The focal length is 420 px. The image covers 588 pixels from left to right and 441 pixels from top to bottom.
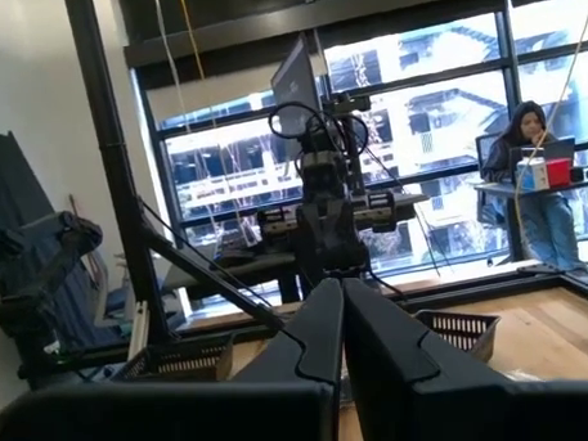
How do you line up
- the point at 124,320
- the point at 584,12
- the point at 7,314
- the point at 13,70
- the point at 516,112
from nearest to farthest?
the point at 7,314 < the point at 124,320 < the point at 516,112 < the point at 13,70 < the point at 584,12

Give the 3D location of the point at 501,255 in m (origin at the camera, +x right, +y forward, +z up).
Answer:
(1.696, 3.354, -0.284)

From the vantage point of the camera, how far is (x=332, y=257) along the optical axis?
71.4cm

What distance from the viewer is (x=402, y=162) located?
346.5cm

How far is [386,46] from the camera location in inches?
133.62

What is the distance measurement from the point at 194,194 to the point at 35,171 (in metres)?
1.184

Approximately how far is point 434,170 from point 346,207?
3135 mm

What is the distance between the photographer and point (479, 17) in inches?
128.87

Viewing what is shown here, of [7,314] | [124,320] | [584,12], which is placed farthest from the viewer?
[584,12]

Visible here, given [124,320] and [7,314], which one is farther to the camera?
[124,320]

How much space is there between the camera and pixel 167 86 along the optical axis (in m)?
3.505

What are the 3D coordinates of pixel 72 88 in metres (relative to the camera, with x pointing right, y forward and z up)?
(-1.729, 3.304, 1.037)

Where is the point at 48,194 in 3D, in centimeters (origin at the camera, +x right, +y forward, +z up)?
(-188.5, 324.9, 19.8)

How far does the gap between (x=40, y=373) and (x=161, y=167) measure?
3003 mm

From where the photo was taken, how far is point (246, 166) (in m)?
3.563

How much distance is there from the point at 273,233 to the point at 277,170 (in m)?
2.998

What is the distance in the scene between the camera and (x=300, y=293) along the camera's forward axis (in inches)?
44.79

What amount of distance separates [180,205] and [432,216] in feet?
7.047

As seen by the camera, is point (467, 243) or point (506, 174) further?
point (467, 243)

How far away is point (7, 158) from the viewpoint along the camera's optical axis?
2.736 m

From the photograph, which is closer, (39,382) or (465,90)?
(39,382)

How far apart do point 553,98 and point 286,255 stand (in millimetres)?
3183

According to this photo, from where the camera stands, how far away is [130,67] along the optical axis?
3.418 meters
